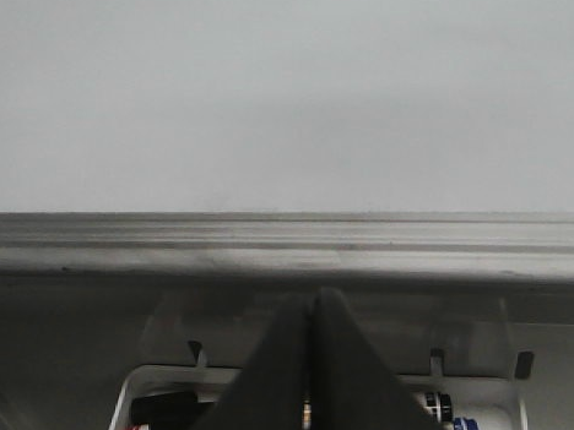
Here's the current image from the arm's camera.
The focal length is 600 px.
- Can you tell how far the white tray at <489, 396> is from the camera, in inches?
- About 12.1 in
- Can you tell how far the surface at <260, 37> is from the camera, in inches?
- About 7.8 in
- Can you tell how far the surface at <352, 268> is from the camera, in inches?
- About 7.5 in
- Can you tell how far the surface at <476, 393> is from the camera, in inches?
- About 12.2 in
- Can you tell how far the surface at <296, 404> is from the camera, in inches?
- About 3.0 in
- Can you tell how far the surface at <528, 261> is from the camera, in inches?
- About 7.1 in
